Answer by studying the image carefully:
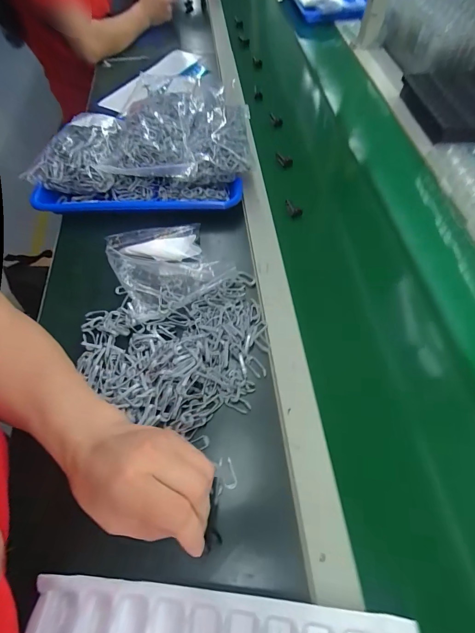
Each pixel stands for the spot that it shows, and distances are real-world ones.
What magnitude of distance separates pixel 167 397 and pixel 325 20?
43.47 inches

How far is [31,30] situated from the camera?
0.809 m

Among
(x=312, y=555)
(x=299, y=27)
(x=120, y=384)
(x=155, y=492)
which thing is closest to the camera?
(x=155, y=492)

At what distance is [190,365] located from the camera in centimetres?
35.9

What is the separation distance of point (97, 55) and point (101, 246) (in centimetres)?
61.0

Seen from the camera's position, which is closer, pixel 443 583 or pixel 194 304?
pixel 194 304

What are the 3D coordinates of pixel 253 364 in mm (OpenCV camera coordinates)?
(20, 58, 393)

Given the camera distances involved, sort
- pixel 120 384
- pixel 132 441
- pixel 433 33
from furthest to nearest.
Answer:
pixel 433 33, pixel 120 384, pixel 132 441

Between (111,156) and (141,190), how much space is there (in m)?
0.066

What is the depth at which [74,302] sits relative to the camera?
480 mm

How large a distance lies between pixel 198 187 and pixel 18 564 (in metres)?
0.499

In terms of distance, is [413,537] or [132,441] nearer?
[132,441]

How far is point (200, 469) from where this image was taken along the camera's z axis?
0.836ft

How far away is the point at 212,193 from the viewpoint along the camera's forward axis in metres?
0.517

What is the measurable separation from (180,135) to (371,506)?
38.85 inches

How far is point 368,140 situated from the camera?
104.7 cm

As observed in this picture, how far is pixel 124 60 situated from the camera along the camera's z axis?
2.547 ft

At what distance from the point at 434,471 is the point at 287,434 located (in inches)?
28.27

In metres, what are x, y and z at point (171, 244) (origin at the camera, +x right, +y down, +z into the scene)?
(-0.095, -0.105, 0.469)

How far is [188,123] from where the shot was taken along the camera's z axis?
22.69 inches

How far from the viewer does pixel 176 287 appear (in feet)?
1.440

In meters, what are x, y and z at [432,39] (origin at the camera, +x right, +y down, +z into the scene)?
(0.408, -0.580, 0.680)

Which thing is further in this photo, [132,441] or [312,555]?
[312,555]
